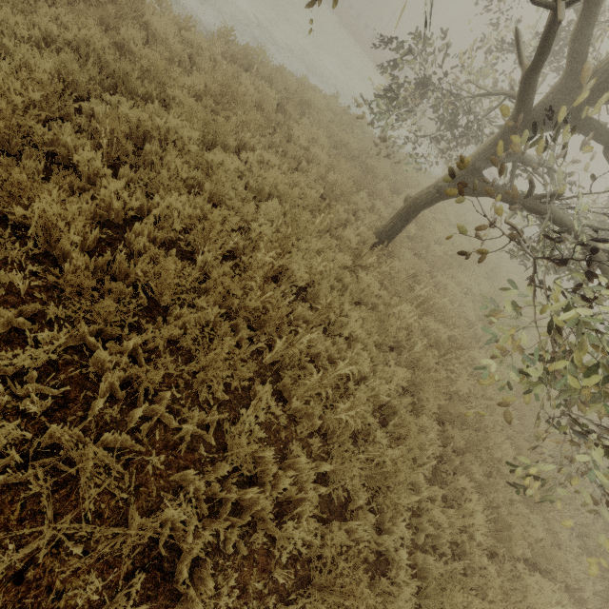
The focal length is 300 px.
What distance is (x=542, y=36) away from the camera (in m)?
3.40

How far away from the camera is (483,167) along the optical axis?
536 cm

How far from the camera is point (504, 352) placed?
441 centimetres

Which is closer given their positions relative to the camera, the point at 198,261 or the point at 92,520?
the point at 92,520

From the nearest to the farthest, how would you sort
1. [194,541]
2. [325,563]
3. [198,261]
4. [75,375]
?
[194,541], [75,375], [325,563], [198,261]

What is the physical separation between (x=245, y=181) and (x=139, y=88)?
2155mm

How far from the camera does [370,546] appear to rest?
322 cm

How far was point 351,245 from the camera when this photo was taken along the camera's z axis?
6.24 m

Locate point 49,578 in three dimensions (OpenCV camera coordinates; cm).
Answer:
(-177, 190, 212)

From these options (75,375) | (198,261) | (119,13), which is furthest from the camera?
(119,13)

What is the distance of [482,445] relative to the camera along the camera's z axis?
4.98 meters

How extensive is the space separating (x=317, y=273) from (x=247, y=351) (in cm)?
180

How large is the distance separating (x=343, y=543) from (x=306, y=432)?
1.15 meters

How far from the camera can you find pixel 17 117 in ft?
10.6

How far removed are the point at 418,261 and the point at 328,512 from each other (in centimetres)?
579

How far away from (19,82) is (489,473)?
8.76 m

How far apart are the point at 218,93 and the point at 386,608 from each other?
8.63 metres

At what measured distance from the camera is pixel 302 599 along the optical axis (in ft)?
9.48

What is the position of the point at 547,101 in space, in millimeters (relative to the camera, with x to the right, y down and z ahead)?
(3640, -3041, 4559)

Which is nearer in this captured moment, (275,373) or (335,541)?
(335,541)

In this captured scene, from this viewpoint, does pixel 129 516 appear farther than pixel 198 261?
No

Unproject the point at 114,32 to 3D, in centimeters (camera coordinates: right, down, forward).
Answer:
(-346, -496, 555)

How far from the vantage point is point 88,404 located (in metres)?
2.75
